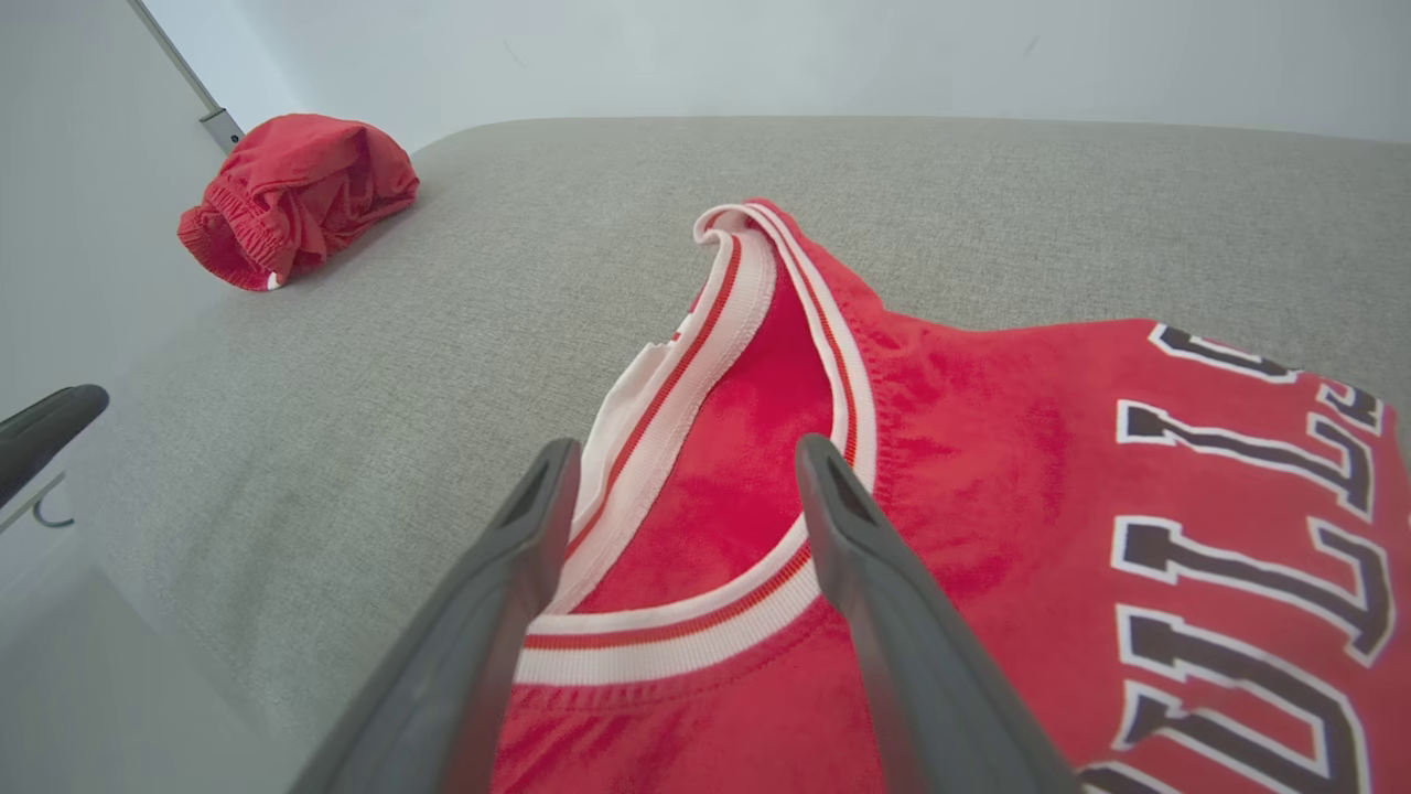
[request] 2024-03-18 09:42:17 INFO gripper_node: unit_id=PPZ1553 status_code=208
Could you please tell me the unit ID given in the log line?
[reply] PPZ1553
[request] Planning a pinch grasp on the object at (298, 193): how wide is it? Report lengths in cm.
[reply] 9.7
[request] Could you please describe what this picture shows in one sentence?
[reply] A gripper's two jaws are held over a red sports jersey with striped trim on a grey fabric surface, with another crumpled red garment lying farther back.
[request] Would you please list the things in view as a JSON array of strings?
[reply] ["jersey", "crumpled garment with an elastic band", "fabric-covered surface", "gripper jaws", "wall"]
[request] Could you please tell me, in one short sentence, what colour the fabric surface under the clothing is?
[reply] The fabric surface is grey.
